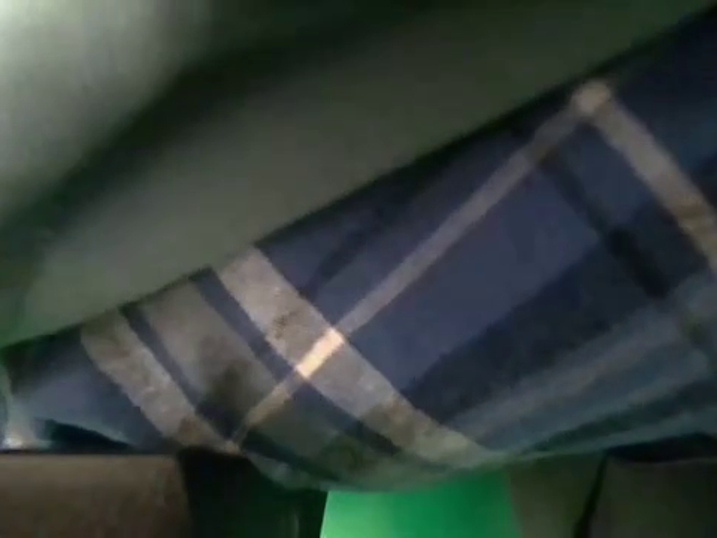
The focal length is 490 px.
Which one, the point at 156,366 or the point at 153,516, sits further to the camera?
the point at 156,366

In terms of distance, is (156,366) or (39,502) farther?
(156,366)

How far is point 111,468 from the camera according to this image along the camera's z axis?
3.5 centimetres

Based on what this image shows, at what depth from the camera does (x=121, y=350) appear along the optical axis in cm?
6.0

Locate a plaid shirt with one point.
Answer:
[517,299]

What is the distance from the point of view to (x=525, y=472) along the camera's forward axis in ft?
0.274

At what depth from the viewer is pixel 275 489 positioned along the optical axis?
0.188 feet

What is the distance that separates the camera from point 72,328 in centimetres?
6.2

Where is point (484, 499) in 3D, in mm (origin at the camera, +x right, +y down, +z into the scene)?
(26, 47, 98)

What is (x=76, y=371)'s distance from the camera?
6.1cm

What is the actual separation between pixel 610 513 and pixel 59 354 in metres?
0.074

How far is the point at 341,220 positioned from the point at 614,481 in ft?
0.158

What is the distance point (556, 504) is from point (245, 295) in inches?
2.32

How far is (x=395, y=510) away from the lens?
0.103 metres

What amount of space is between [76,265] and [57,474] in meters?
0.031

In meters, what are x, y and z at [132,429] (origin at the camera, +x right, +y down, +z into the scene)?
(-0.027, 0.019, 0.059)

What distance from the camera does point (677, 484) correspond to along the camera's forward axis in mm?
50

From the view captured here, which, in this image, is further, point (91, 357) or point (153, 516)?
point (91, 357)
